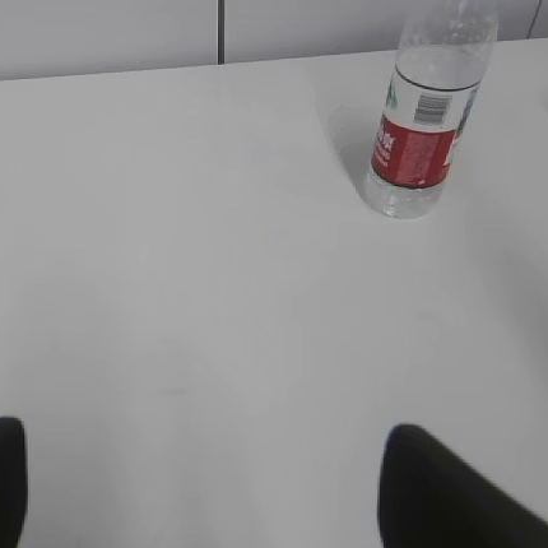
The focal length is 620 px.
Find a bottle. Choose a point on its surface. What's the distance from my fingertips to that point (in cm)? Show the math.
Where the fingertips would meet: pixel (211, 469), depth ≈ 12.0 cm
Bottle: pixel (450, 35), depth ≈ 41.1 cm
Forward = object depth - fingertip depth = 41.1 - 12.0 = 29.1 cm
Right of the fingertips ≈ 16.2 cm
Down from the fingertips ≈ -19.8 cm
Distance = sqrt(forward^2 + right^2 + down^2) = sqrt(29.1^2 + 16.2^2 + (-19.8)^2) = 38.7 cm
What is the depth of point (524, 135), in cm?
58.7
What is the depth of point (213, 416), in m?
0.390
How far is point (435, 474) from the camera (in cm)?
9.7
